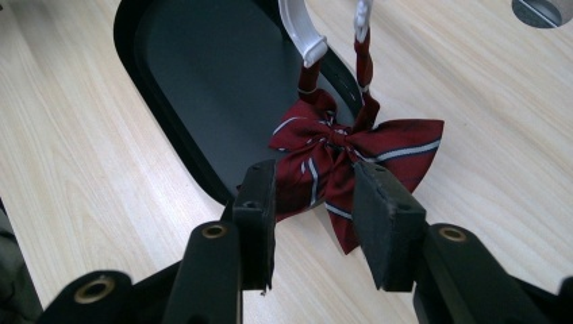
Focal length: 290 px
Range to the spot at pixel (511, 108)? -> 24.0 centimeters
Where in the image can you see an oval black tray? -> (223, 81)
